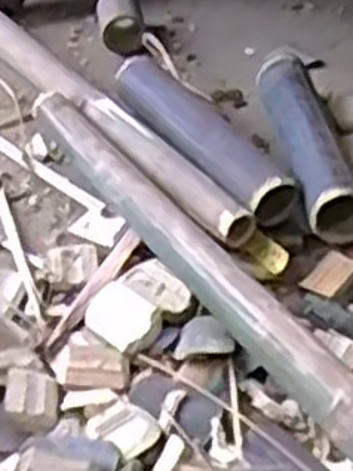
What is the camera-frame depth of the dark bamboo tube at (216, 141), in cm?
99.6
